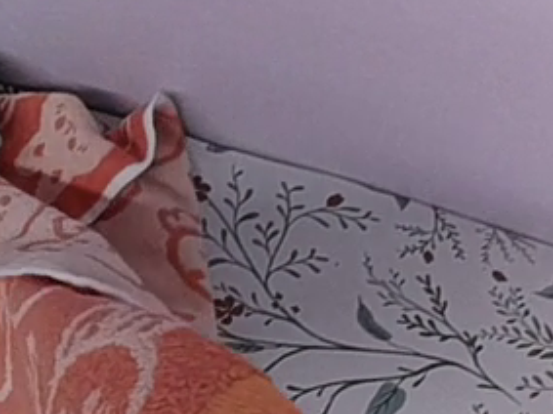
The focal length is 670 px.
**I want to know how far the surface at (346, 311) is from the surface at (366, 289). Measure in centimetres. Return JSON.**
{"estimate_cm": 1.7}

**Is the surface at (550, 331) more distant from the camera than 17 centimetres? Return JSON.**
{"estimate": true}

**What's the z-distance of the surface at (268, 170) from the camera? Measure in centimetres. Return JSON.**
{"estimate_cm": 38.2}

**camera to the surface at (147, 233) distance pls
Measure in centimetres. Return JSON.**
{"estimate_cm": 31.9}

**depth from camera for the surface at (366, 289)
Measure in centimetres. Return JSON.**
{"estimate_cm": 34.5}

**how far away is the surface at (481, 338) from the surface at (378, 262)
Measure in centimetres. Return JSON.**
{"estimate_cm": 7.0}

